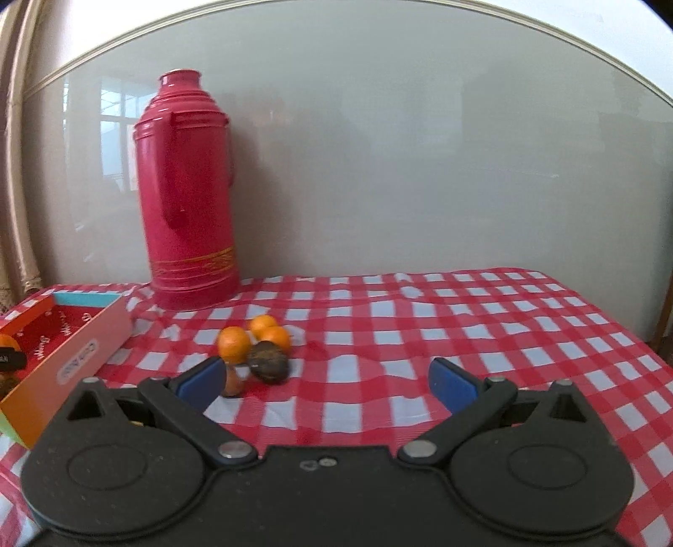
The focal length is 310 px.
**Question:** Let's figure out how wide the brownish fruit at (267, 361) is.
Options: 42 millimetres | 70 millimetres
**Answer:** 42 millimetres

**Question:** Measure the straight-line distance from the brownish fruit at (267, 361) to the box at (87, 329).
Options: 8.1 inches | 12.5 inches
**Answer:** 8.1 inches

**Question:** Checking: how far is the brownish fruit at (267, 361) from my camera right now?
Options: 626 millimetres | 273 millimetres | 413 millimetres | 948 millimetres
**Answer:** 273 millimetres

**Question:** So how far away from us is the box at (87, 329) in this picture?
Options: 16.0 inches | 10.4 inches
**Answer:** 10.4 inches

